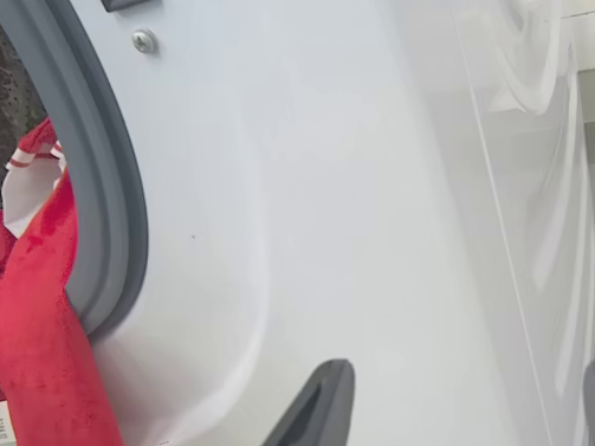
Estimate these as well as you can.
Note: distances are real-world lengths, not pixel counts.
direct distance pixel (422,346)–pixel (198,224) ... 10 cm
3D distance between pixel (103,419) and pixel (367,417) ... 15 cm
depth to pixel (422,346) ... 22 cm
